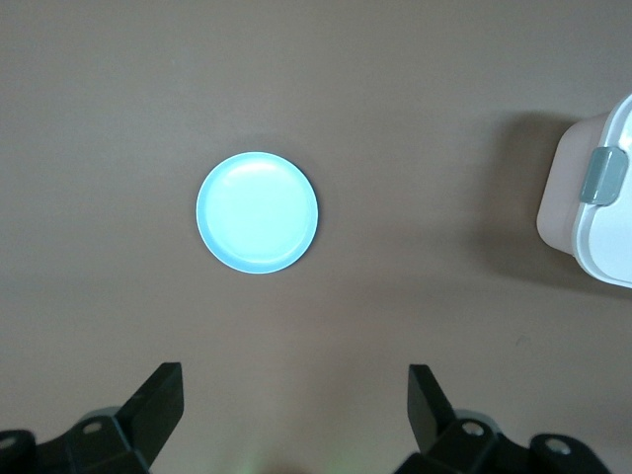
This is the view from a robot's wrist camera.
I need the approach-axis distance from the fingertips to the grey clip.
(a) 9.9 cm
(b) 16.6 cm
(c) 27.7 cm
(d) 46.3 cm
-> c
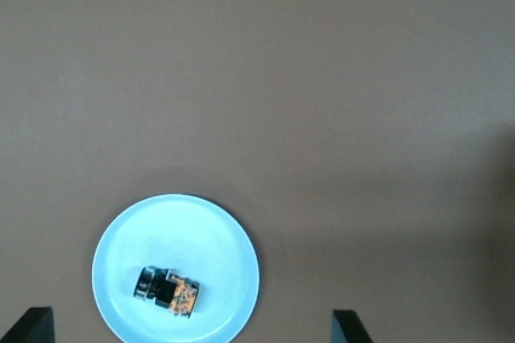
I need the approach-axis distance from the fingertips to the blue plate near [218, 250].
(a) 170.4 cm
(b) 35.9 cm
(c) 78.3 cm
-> b
